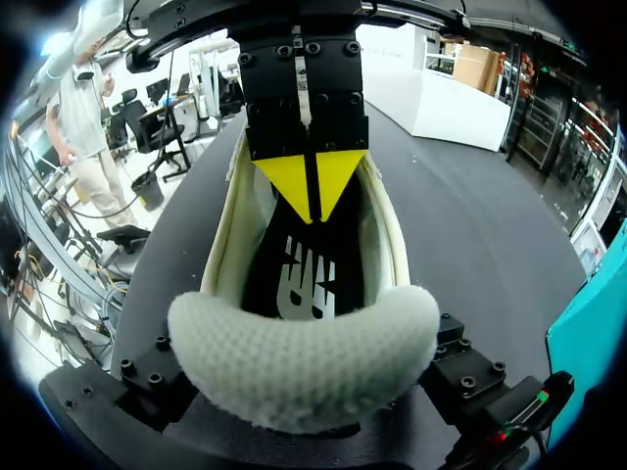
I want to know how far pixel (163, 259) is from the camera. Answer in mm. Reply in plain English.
From the lens, pixel (163, 259) is about 161 mm away.
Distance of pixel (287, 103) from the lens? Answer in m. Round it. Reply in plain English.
Relative to the camera, pixel (287, 103) sits at a depth of 0.07 m.
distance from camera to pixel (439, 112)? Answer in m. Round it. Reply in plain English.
Pixel (439, 112) lies at roughly 0.31 m from the camera.
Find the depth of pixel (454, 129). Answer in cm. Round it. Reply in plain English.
The z-distance from the camera to pixel (454, 129) is 34 cm.
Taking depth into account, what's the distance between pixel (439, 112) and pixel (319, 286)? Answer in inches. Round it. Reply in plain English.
The vector from pixel (439, 112) to pixel (319, 286) has a length of 16 in.
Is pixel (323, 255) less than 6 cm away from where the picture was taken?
Nope.
